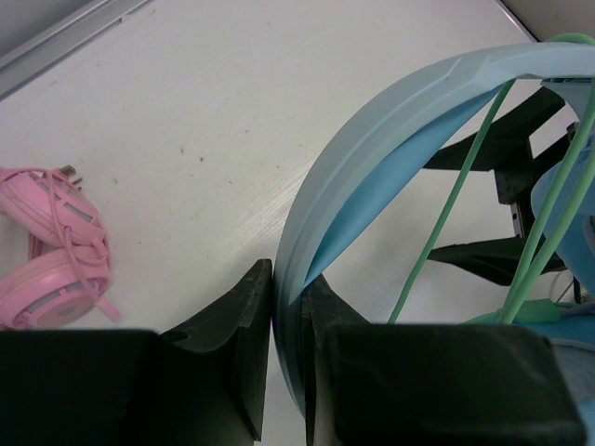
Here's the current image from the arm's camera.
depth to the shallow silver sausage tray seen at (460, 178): shallow silver sausage tray not found
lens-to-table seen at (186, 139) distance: 18.3 inches
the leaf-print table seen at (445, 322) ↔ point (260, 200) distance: not in this picture
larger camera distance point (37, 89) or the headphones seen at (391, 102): point (37, 89)
